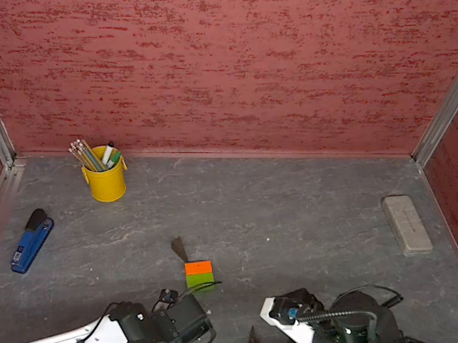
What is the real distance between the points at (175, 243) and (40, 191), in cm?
40.7
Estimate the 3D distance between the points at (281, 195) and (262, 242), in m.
0.164
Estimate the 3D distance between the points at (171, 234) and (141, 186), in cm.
18.4
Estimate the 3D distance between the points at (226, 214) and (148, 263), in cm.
23.8
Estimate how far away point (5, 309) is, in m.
0.942
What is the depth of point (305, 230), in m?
1.078
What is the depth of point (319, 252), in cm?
103.6
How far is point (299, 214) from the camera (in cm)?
111.2
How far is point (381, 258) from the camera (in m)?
1.034
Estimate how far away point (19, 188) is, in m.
1.161
